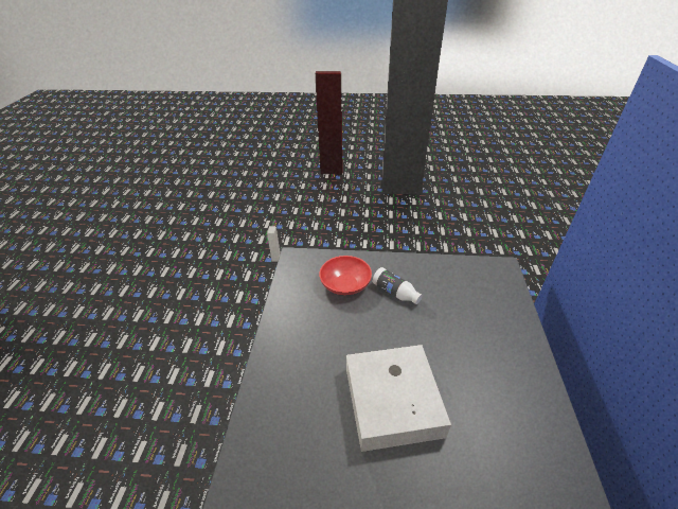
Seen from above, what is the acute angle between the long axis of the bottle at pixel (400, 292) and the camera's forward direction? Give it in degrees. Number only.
47
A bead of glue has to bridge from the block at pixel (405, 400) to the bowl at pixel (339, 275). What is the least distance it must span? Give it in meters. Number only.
0.209
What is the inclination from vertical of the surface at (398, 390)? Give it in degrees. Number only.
90
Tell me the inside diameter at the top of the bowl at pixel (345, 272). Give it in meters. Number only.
0.142
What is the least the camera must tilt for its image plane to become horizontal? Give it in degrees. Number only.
49
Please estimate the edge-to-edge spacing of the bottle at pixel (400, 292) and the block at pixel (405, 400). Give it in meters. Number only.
0.159
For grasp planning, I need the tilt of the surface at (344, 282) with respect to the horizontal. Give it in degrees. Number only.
0
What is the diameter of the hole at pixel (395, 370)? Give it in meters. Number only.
0.029
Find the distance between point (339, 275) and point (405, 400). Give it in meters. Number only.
0.452
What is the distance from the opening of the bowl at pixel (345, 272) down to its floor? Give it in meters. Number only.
0.039
